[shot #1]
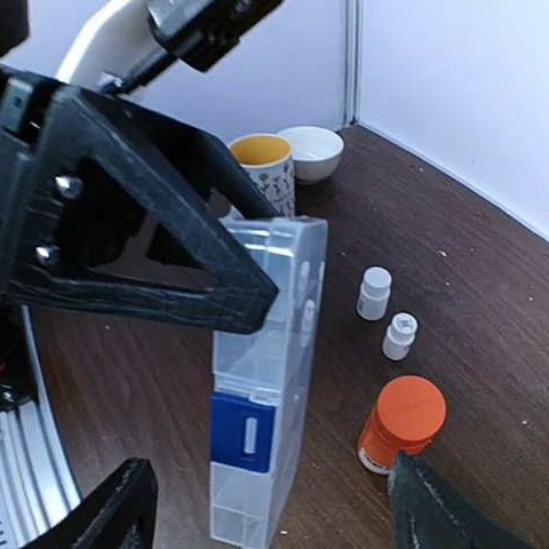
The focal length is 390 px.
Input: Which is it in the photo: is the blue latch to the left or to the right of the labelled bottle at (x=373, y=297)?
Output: left
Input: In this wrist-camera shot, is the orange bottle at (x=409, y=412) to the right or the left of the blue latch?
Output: right
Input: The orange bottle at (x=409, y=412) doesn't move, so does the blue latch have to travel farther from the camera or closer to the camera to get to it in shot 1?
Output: farther
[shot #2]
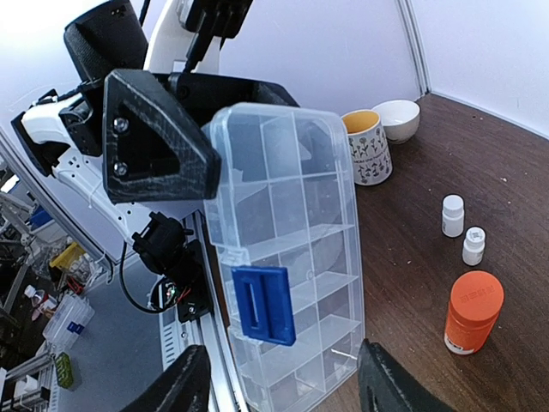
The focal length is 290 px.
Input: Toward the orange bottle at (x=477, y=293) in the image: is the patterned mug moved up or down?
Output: down
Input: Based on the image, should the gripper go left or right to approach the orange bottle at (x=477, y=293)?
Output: right
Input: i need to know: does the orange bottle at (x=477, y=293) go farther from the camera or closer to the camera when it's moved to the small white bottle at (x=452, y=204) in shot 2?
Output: farther
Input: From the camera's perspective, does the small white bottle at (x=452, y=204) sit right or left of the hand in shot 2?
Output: right
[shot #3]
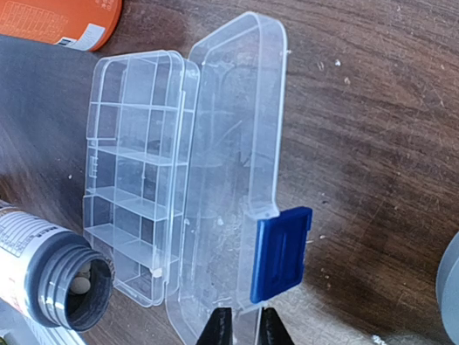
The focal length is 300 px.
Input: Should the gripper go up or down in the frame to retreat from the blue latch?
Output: down
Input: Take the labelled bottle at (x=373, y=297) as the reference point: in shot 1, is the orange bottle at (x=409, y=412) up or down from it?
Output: down
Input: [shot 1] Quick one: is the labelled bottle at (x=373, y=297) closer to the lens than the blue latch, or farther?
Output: farther
